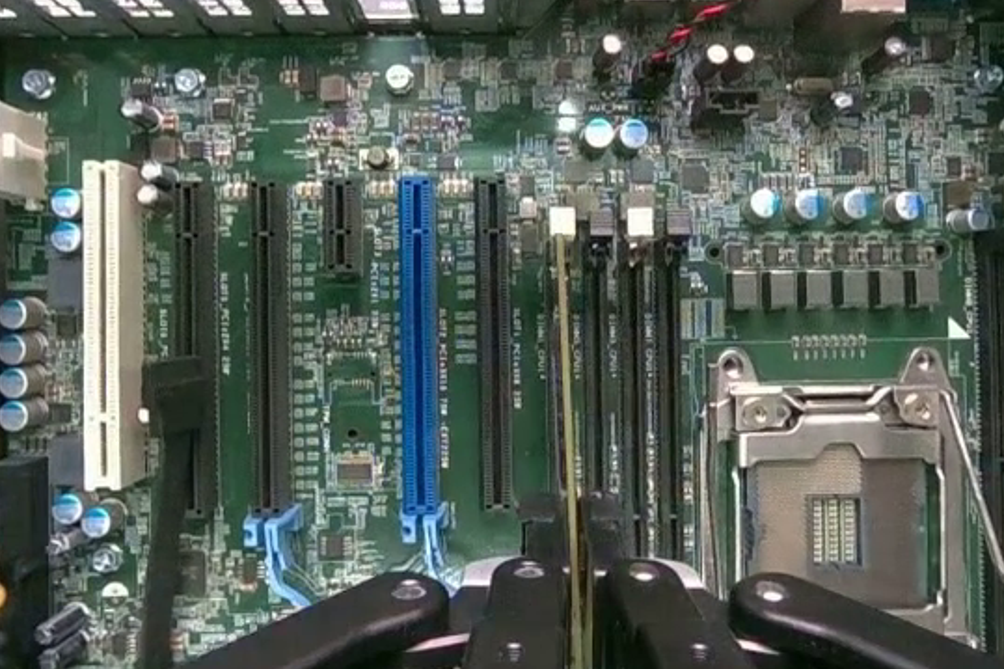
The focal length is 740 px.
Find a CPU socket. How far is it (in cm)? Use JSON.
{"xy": [833, 502], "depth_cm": 20.8}
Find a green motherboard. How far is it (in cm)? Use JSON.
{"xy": [824, 204], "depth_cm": 21.2}
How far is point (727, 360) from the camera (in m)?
0.21
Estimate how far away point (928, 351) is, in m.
0.21
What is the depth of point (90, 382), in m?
0.19
